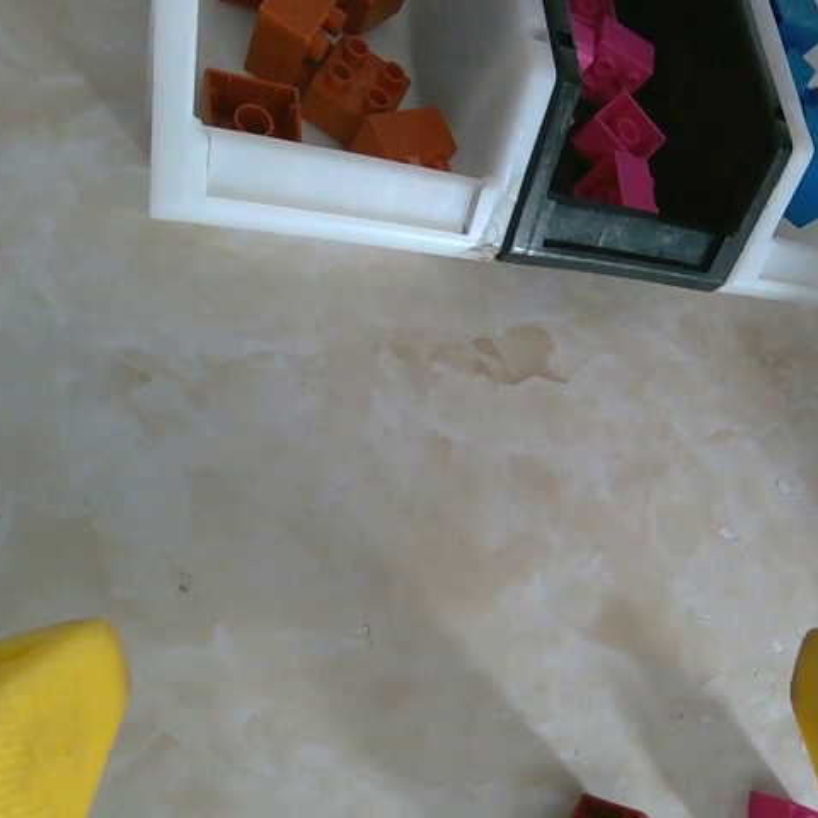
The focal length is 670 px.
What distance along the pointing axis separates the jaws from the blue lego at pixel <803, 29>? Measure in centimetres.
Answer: About 32.4 cm
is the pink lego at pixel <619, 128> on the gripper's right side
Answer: Yes
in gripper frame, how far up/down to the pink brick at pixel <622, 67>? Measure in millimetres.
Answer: Up 82 mm
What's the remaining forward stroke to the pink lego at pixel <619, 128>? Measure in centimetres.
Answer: About 27.0 cm
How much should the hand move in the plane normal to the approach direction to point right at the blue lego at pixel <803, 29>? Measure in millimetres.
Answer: Right 176 mm, up 100 mm
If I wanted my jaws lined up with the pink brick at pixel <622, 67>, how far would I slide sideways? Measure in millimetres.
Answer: Right 78 mm
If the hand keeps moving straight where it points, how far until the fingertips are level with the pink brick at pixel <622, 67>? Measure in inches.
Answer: About 11.5 in
